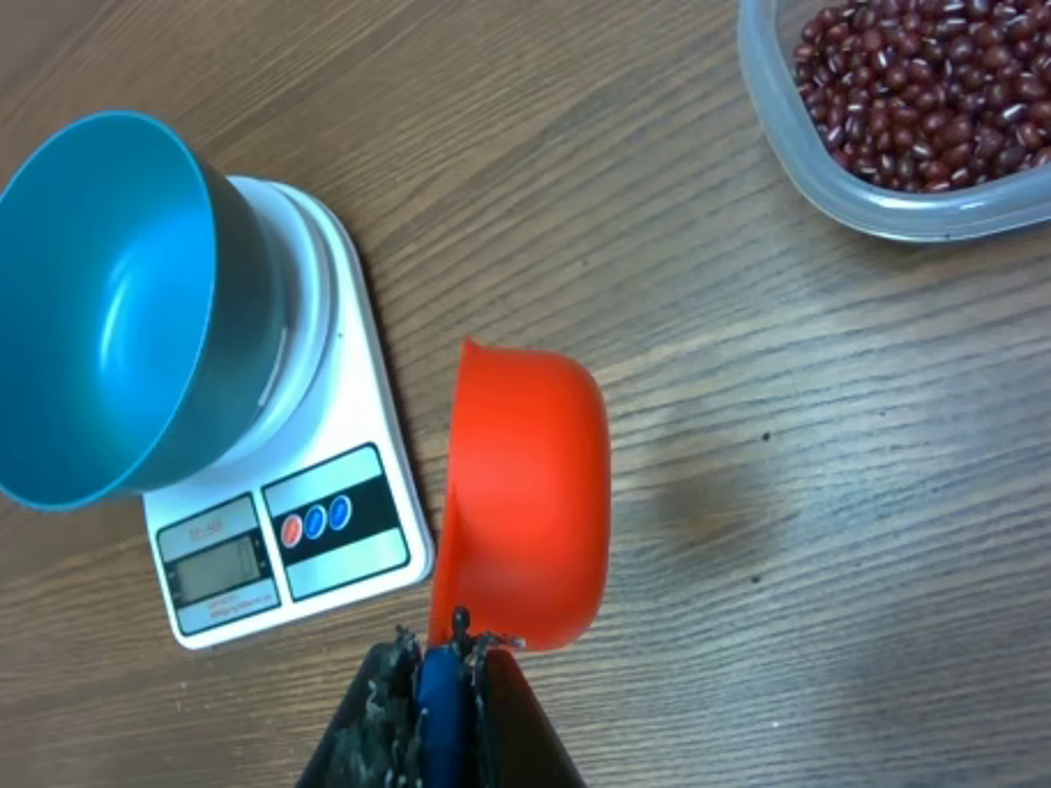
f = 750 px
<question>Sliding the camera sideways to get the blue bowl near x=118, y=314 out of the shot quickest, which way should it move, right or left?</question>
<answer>right</answer>
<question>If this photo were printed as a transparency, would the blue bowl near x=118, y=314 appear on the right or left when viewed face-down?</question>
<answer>right</answer>
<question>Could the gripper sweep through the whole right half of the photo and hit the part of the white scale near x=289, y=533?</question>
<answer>no</answer>
